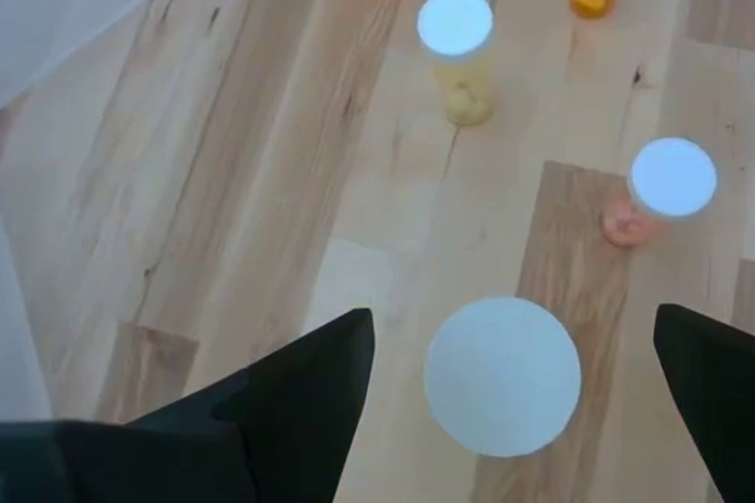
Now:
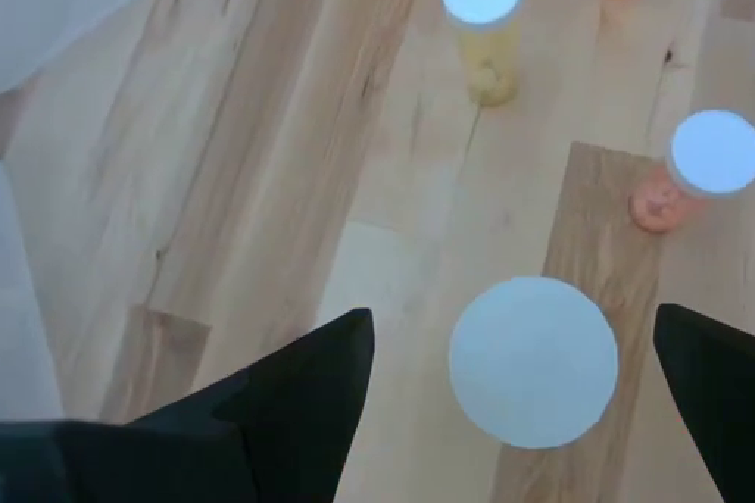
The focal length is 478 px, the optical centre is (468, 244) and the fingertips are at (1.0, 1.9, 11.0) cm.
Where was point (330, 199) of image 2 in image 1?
[314, 217]
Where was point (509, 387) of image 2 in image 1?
[480, 401]
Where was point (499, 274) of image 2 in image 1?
[475, 291]
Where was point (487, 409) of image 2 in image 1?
[460, 422]
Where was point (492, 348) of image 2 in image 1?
[463, 365]
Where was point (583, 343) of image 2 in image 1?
[547, 360]
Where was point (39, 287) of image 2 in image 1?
[29, 302]
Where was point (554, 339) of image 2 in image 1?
[520, 356]
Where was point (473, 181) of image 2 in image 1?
[451, 199]
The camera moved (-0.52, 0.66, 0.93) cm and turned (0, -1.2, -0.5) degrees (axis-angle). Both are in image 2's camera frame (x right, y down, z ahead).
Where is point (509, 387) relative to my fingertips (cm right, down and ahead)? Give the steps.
Match in image 1: (480, 401)
Lens distortion: small
Without the rotation = (480, 401) rotated by (0, 1.2, 0.5) degrees = (489, 401)
Parallax in x = 489 - 509 = -20 px
Pixels from centre = 489 - 468 = 21 px
Depth = (focal length * move right - pixels from centre * move ahead) / parallax = (478 * (-0.52) - 21 * 0.93) / (-20) = (-248.56 - 19.53) / (-20) = -268.09 / (-20) = 13.4 cm
Right of the camera = (x - centre x) * depth / focal length = (509 - 468) * 13.4 / 478 = 1.1 cm
Down from the camera = (y - centre y) * depth / focal length = (387 - 244) * 13.4 / 478 = 4.0 cm
From the fingertips = (right, down, depth) - fingertips = (1.1, 4.0, 13.4) - (1.0, 1.9, 11.0) = (0.1, 2.1, 2.4) cm
If I closed now, would that point be between the fingertips? no
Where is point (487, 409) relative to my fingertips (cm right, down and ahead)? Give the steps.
Match in image 1: (460, 422)
Lens distortion: small
Without the rotation = (460, 422) rotated by (0, 1.2, 0.5) degrees = (468, 422)
Parallax in x = 468 - 487 = -19 px
Pixels from centre = 468 - 468 = 0 px
Depth = (focal length * move right - pixels from centre * move ahead) / parallax = (478 * (-0.52) - 0 * 0.93) / (-19) = (-248.56 - 0) / (-19) = -248.56 / (-19) = 13.1 cm
Right of the camera = (x - centre x) * depth / focal length = (487 - 468) * 13.1 / 478 = 0.5 cm
Down from the camera = (y - centre y) * depth / focal length = (409 - 244) * 13.1 / 478 = 4.5 cm
From the fingertips = (right, down, depth) - fingertips = (0.5, 4.5, 13.1) - (1.0, 1.9, 11.0) = (-0.5, 2.6, 2.1) cm
If I closed now, would that point be between the fingertips? no
